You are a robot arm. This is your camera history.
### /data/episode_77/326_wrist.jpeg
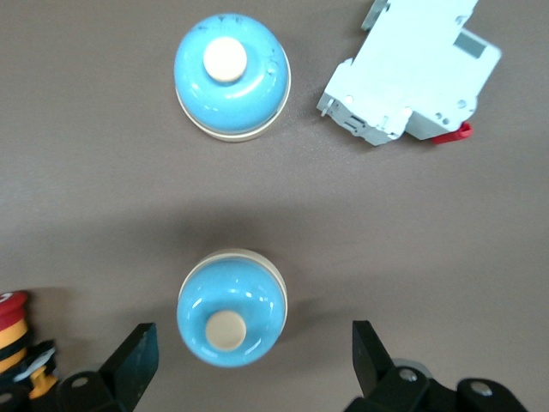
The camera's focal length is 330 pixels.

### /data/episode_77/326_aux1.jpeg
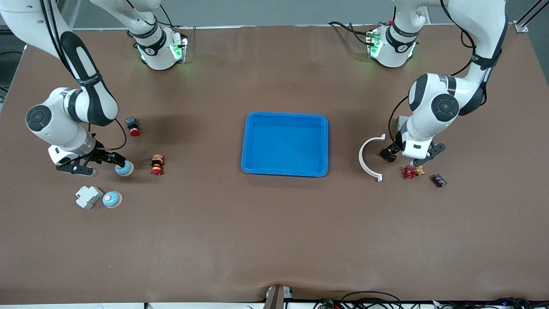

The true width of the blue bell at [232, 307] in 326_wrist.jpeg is 58 millimeters.
